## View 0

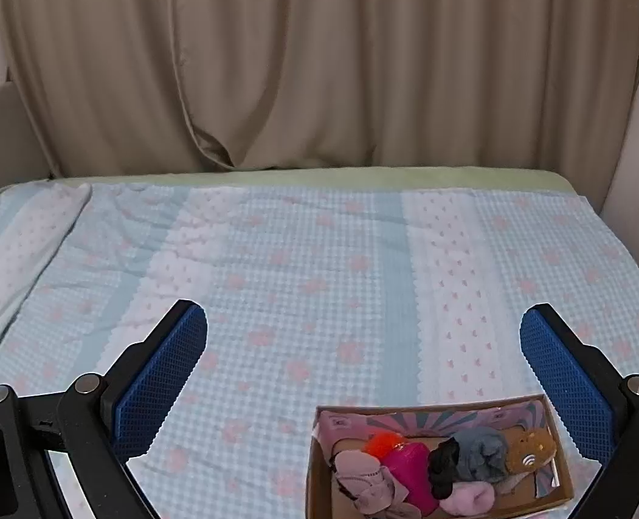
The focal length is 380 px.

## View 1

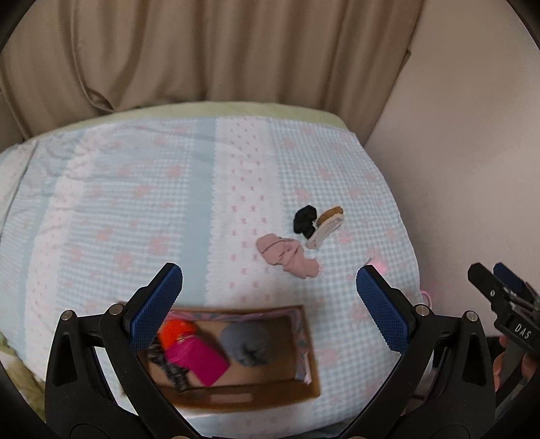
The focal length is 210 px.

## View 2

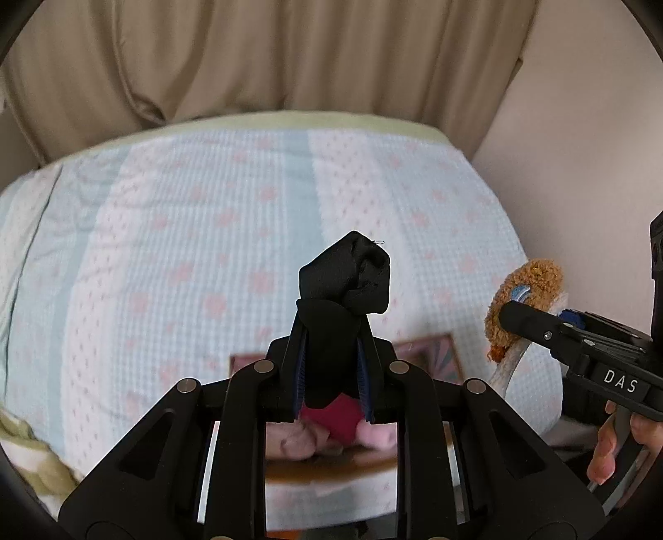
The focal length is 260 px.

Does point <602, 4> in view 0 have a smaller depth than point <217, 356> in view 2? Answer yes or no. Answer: No.
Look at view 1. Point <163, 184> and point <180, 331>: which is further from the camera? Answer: Point <163, 184>.
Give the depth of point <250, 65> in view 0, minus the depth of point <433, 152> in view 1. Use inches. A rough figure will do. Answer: 11 inches.
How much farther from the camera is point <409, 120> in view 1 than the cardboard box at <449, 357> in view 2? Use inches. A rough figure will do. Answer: 11 inches.
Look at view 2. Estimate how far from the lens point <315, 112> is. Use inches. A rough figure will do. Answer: 31 inches.
